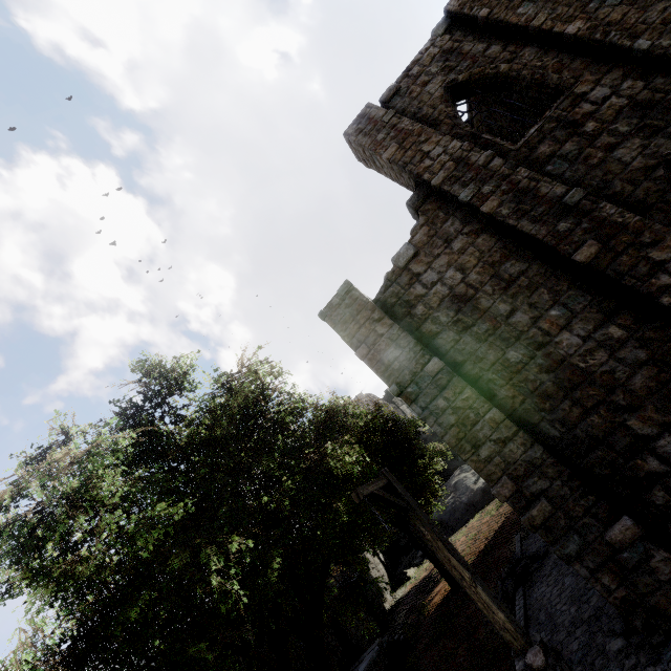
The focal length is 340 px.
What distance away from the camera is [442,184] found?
29.1 ft

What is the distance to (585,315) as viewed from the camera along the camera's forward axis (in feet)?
23.1

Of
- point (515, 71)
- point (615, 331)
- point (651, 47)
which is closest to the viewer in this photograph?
point (615, 331)

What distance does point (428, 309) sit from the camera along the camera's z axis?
338 inches

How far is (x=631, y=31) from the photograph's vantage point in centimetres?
765

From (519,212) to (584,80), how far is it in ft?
12.6

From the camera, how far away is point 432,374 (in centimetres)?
785

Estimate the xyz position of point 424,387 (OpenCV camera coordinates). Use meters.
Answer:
(2.10, 1.23, 7.94)

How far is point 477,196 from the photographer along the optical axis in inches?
328

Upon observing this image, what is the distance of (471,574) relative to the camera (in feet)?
20.1

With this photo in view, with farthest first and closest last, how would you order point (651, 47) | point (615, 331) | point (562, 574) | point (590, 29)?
1. point (562, 574)
2. point (590, 29)
3. point (651, 47)
4. point (615, 331)

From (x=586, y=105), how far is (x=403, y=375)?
25.6 ft

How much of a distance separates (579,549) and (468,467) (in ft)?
96.2

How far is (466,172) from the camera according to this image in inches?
340

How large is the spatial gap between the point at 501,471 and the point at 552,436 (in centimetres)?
124

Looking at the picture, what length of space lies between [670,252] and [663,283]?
0.64 m

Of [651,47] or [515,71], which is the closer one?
[651,47]

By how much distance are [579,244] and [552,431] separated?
3.94 meters

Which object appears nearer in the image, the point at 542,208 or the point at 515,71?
the point at 542,208

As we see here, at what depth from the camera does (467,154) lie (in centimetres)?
875

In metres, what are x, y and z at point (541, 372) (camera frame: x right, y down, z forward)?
(4.40, 0.80, 7.17)

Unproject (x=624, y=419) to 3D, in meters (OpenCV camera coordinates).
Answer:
(5.50, 1.61, 6.39)

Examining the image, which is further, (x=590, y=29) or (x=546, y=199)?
(x=590, y=29)
